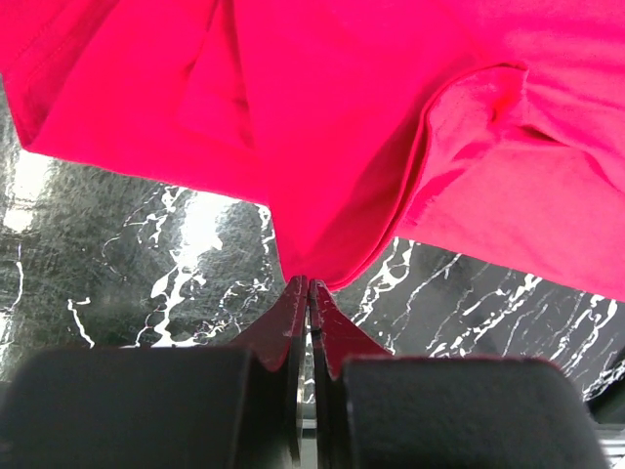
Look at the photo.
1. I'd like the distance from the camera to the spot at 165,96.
0.170 meters
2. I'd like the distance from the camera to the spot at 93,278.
0.206 meters
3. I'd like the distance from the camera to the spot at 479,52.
0.213 meters
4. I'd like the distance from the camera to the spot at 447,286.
0.312 meters
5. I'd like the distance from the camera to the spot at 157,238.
0.208 meters
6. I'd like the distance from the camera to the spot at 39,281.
0.196 meters
